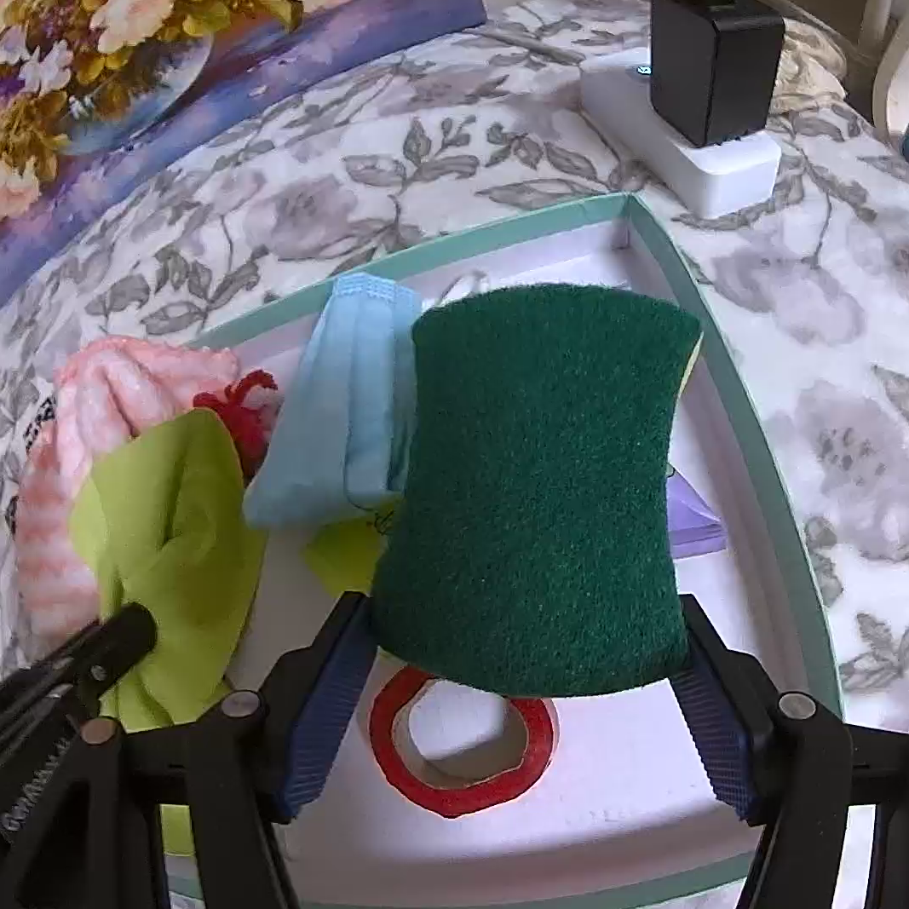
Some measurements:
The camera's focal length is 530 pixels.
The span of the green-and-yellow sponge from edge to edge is 58 mm.
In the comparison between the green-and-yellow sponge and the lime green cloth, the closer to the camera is the green-and-yellow sponge.
